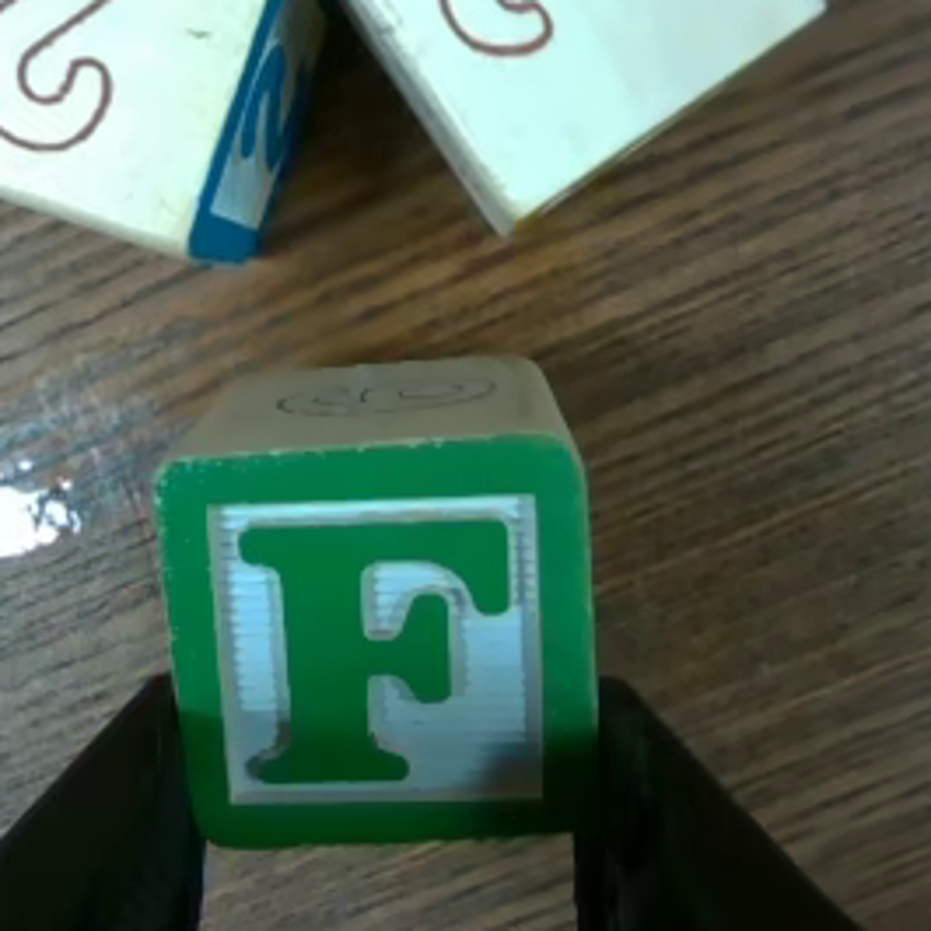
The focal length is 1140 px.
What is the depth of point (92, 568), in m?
0.12
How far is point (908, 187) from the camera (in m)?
0.11
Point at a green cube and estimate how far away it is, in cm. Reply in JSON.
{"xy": [369, 491], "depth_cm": 7.8}
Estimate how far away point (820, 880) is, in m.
0.12
